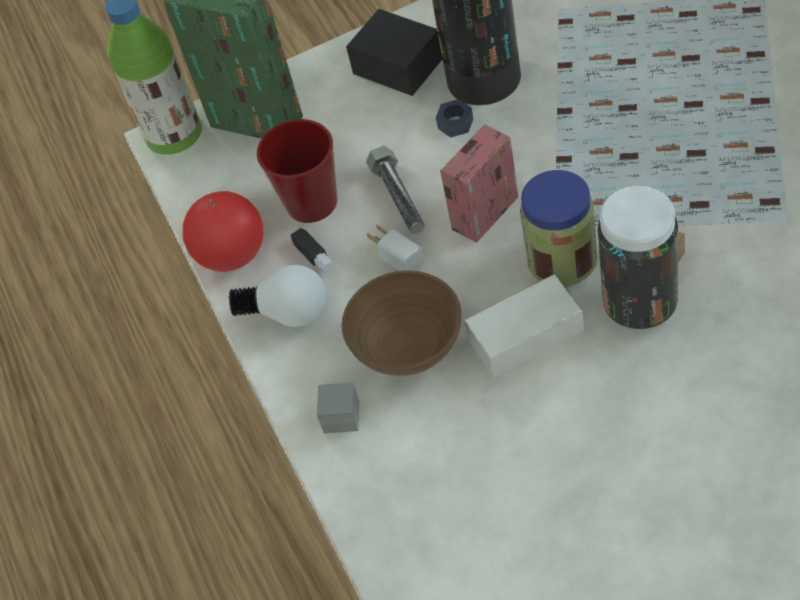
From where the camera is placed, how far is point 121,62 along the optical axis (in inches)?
54.46

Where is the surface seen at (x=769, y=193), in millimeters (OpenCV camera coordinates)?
(340, -98, 1333)

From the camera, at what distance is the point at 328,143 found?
1362 millimetres

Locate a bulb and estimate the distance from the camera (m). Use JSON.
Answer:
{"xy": [283, 297], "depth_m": 1.286}

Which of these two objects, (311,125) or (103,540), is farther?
(103,540)

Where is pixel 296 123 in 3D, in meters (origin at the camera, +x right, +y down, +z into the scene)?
(-0.098, -0.167, 1.371)

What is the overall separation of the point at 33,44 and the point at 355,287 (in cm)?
162.9

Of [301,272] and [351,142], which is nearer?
[301,272]

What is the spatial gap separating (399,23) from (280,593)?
34.50 inches

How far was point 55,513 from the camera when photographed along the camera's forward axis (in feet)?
7.00

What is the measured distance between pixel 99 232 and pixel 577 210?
54.40 inches

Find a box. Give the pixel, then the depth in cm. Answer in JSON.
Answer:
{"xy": [480, 183], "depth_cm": 130.4}

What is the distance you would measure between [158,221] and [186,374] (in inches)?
12.80

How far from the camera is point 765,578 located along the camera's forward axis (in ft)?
3.66

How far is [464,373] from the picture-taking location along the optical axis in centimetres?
126.9

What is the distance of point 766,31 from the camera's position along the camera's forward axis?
145.4 centimetres

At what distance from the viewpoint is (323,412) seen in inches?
48.47

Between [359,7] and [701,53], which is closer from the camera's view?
[701,53]

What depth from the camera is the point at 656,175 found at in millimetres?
1367
